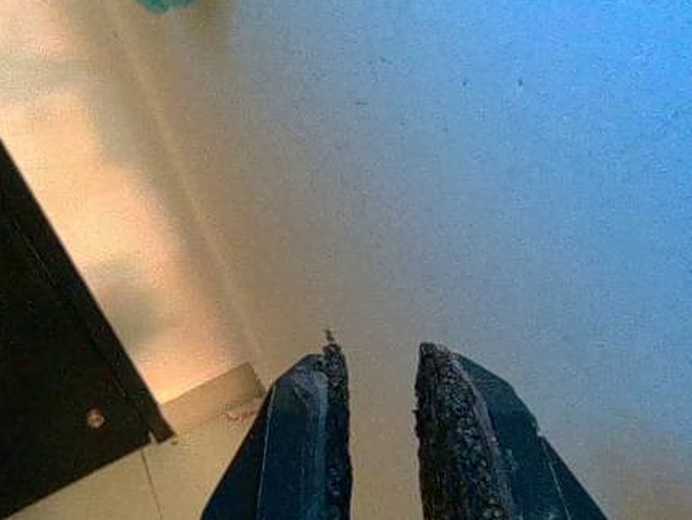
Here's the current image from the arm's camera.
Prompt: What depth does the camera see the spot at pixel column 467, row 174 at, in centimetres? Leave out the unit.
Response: 26.3

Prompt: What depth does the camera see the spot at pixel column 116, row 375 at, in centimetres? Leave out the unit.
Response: 103.6

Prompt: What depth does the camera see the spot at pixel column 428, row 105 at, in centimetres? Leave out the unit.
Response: 26.8

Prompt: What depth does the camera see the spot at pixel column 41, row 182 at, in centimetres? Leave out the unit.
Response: 87.5

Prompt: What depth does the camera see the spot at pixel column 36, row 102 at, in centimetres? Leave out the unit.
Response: 83.6

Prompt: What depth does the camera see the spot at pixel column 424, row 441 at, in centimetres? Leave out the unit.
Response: 10.0

